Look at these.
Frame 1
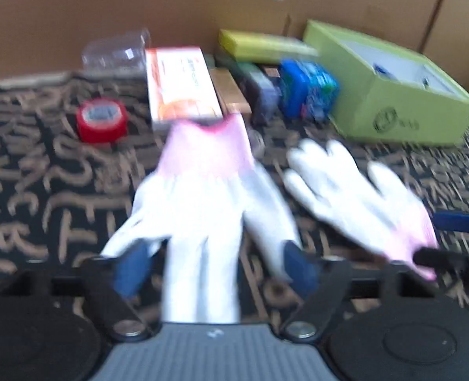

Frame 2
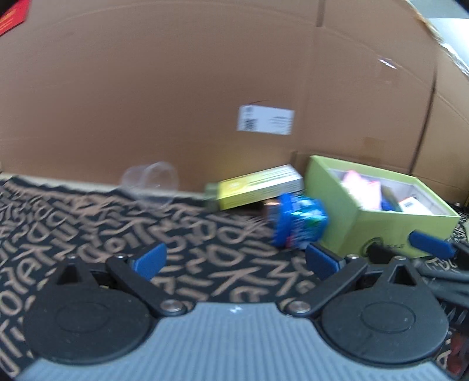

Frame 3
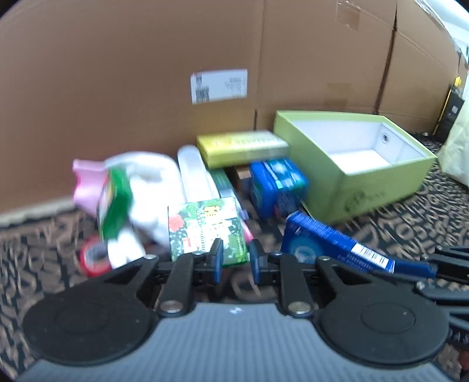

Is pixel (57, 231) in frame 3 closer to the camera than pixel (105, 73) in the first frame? Yes
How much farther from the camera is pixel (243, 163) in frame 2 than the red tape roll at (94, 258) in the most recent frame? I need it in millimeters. 160
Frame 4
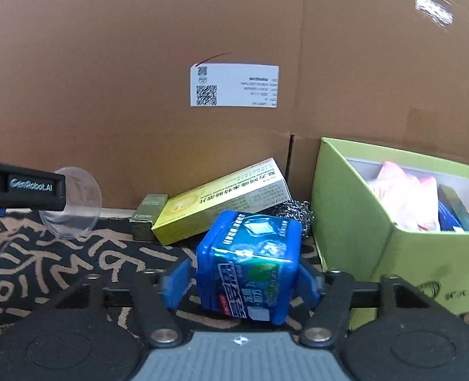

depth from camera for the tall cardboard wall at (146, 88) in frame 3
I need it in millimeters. 245
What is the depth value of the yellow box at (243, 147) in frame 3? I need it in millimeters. 288
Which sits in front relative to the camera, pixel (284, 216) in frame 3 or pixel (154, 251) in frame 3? pixel (154, 251) in frame 3
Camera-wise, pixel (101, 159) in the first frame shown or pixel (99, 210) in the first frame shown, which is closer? pixel (99, 210) in the first frame shown
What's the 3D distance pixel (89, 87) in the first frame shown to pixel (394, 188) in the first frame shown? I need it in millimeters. 334
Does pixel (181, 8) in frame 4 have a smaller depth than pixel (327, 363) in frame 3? No
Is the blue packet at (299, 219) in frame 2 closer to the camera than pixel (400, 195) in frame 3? Yes
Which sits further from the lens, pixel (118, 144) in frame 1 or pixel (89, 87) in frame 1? pixel (89, 87) in frame 1
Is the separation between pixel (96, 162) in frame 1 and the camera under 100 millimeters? No
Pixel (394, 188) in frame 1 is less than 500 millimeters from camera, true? Yes
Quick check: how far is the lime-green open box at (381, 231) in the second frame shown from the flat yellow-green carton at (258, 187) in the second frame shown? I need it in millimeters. 178
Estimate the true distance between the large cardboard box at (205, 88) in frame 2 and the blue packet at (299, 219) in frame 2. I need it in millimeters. 219
